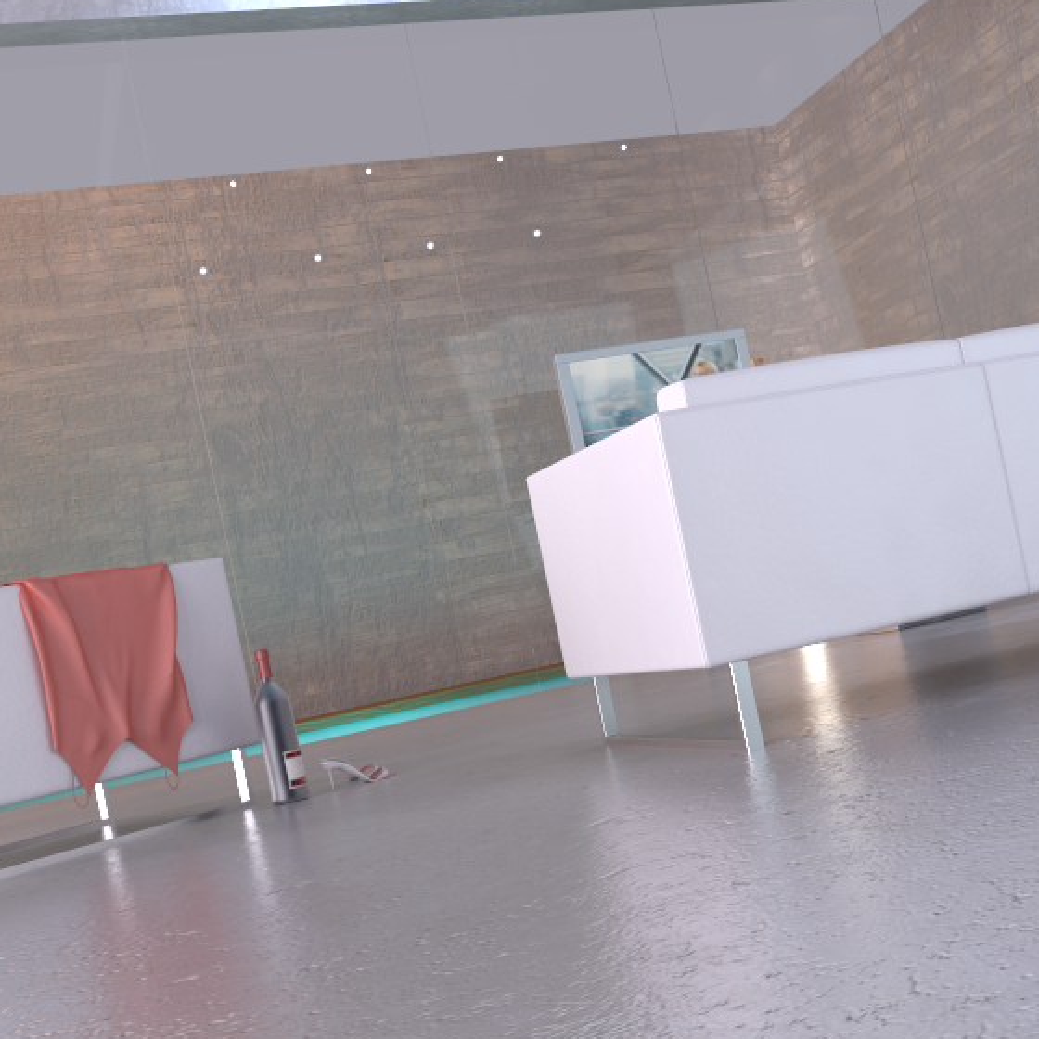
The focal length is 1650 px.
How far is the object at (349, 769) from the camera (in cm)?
492.2
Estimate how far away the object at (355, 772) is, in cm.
473.8
